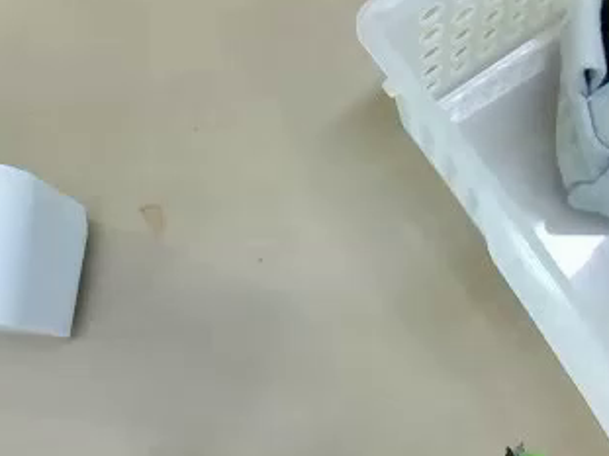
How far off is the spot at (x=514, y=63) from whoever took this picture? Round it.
0.25 m

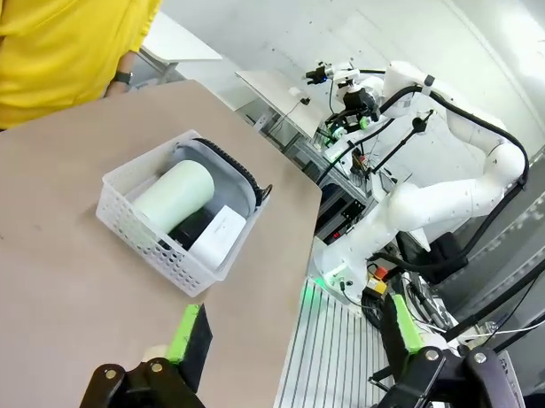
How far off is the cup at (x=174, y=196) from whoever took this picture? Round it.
0.46 m

